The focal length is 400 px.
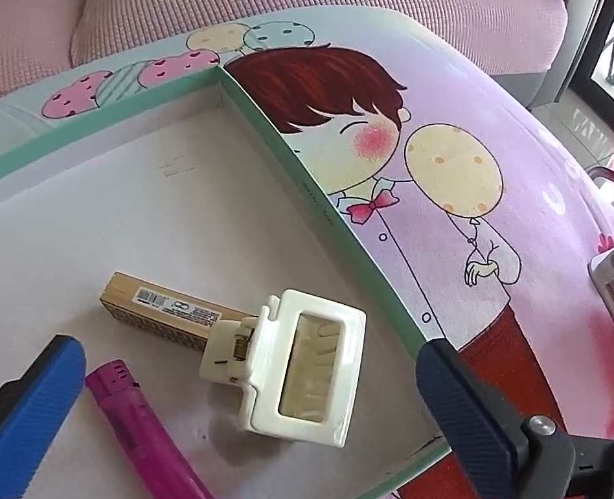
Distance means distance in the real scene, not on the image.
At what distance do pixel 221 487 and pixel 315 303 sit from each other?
0.271 ft

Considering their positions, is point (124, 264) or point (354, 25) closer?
point (124, 264)

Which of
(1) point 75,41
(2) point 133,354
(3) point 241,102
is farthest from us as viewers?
(1) point 75,41

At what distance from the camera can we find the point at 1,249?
18.1 cm

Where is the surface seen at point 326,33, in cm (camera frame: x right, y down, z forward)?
(2.1, -17.5, 29.3)

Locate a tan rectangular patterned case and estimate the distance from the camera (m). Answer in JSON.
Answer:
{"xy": [162, 307], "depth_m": 0.149}

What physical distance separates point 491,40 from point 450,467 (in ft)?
1.900

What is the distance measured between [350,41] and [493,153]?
149 millimetres

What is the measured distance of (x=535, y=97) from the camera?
0.700 m

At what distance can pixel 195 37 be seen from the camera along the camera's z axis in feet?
0.985

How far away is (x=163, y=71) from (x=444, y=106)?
20.6 cm

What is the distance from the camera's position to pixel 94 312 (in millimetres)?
168

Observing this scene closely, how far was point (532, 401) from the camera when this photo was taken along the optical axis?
148 mm

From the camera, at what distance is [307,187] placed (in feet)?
0.597

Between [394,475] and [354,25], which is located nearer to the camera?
[394,475]

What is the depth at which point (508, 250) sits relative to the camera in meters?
0.185

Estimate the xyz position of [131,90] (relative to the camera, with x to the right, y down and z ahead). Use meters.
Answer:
(-0.126, -0.116, 0.253)

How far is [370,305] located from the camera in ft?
0.553

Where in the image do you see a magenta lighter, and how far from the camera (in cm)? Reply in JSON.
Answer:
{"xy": [149, 445], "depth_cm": 13.2}
